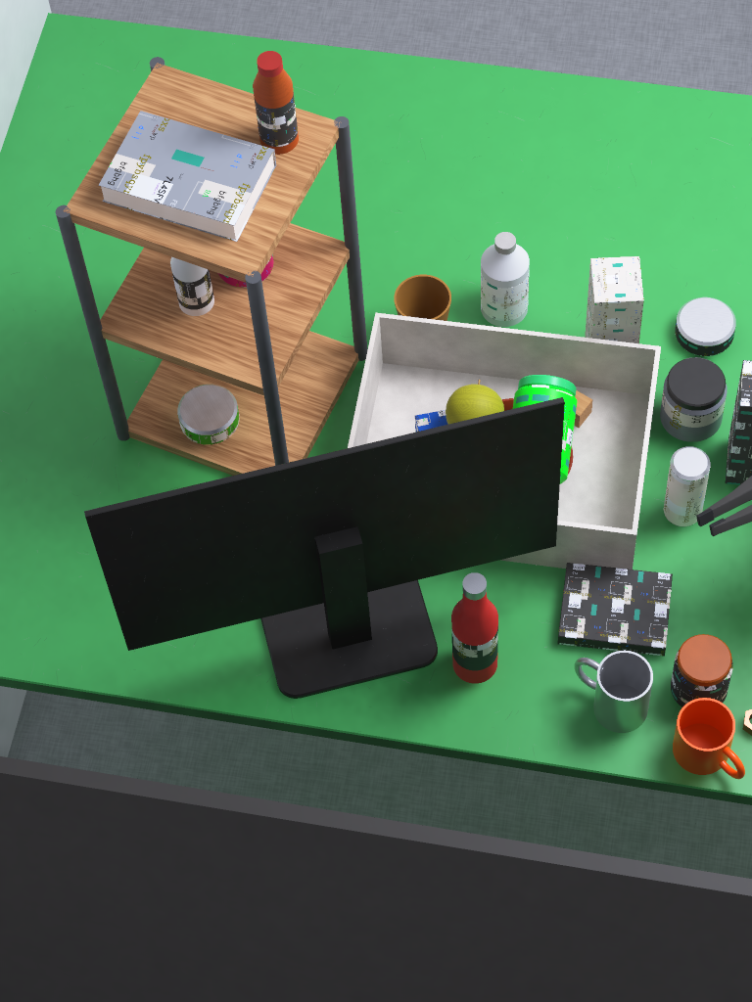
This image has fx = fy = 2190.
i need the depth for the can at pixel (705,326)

I'd say 3.14 metres.

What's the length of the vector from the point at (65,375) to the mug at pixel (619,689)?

Roughly 0.93 metres.

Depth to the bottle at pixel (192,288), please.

Depth: 2.85 metres.

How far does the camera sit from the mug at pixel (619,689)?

The depth is 2.90 metres.

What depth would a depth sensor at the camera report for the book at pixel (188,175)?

The book at pixel (188,175) sits about 2.66 metres away.

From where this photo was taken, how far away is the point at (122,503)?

The depth is 2.55 metres.

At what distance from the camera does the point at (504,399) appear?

3.07 metres from the camera.

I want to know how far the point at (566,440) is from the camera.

2.97 metres.

